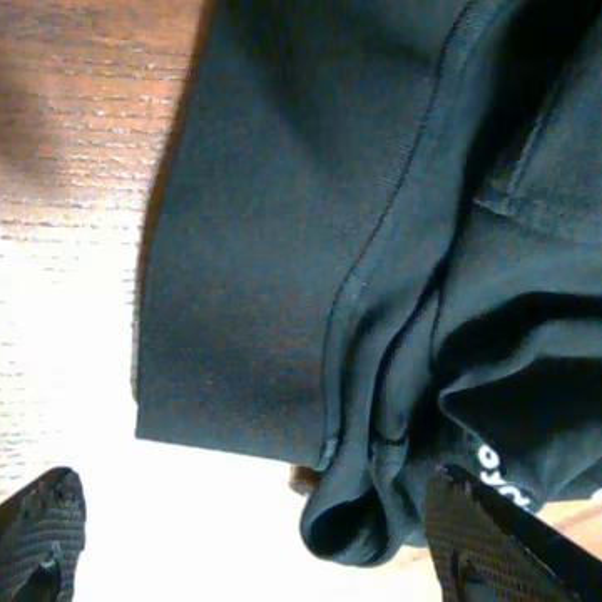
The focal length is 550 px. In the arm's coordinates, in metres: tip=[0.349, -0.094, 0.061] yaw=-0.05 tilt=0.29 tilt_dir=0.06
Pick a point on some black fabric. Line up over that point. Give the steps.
Black fabric: pixel (465, 276)
Where the gripper would land: (183, 320)
Gap right in the image ~ 0.085 m
Gap up in the image ~ 0.010 m
Image right, in the arm's axes = (cos(yaw), sin(yaw)) = (cos(-0.05), sin(-0.05)) = (0.999, -0.050)
Image up, in the arm's axes = (-sin(yaw), cos(yaw)) = (0.050, 0.999)
Move = gap right * image right + gap up * image up = 0.085 * (0.999, -0.050) + 0.010 * (0.050, 0.999) = (0.085, 0.006) m
Target = tip + move = (0.349, -0.094) + (0.085, 0.006) = (0.434, -0.088) m
Distance to move = sqrt(0.085**2 + 0.006**2) = 0.085 m
Lined up before the move (within 0.02 m)? 0.085 >= 0.02, so no
